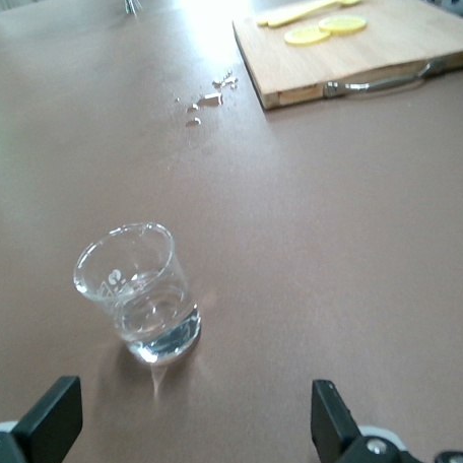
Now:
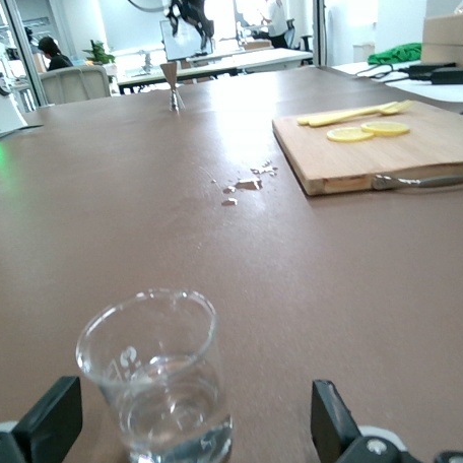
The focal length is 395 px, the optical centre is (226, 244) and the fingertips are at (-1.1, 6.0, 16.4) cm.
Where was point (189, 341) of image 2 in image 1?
[157, 260]
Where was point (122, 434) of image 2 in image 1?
[119, 331]
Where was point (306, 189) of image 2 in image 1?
[263, 102]
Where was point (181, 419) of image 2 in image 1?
[161, 316]
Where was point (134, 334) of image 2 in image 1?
[116, 260]
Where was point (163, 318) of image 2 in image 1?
[136, 245]
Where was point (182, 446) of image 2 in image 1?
[165, 333]
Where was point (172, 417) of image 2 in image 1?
[154, 316]
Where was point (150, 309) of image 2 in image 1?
[125, 240]
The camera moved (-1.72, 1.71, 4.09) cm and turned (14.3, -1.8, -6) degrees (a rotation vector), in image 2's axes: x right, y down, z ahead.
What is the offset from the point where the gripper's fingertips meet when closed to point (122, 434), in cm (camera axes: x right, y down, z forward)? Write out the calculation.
Same point in image 1: (119, 331)
Lens distortion: small
Corrected for the turn = (119, 331) rotated by (-14.3, 1.8, 6) degrees = (109, 429)
Disparity in x = 109 − 122 = -13 px
Pixels from centre = 109 − 226 = -117 px
Depth = (focal length × move right − pixels from centre × move ahead) / disparity = (395 × (-1.72) − (-117) × 4.09) / (-13) = (-679.4 − (-478.53)) / (-13) = -200.87 / (-13) = 15.5 cm
Right of the camera = (x − centre x) × depth / focal length = (122 − 226) × 15.5 / 395 = -4.1 cm
Down from the camera = (y − centre y) × depth / focal length = (434 − 244) × 15.5 / 395 = 7.5 cm
From the fingertips = (right, down, depth) − fingertips = (-4.1, 7.5, 15.5) − (-1.1, 6.0, 16.4) = (-3.0, 1.5, -0.9) cm
Between the fingers? maybe
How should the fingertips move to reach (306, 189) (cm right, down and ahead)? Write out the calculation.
Same point in image 1: (263, 102)
Lens distortion: small
Corrected for the turn = (263, 102) rotated by (-14.3, 1.8, 6) degrees = (282, 211)
Disparity in x = 282 − 306 = -24 px
Pixels from centre = 282 − 226 = 56 px
Depth = (focal length × move right − pixels from centre × move ahead) / disparity = (395 × (-1.72) − 56 × 4.09) / (-24) = (-679.4 − 229.04) / (-24) = -908.44 / (-24) = 37.9 cm
Right of the camera = (x − centre x) × depth / focal length = (306 − 226) × 37.9 / 395 = 7.7 cm
Down from the camera = (y − centre y) × depth / focal length = (189 − 244) × 37.9 / 395 = -5.3 cm
From the fingertips = (right, down, depth) − fingertips = (7.7, -5.3, 37.9) − (-1.1, 6.0, 16.4) = (8.8, -11.3, 21.5) cm
Between the fingers? no
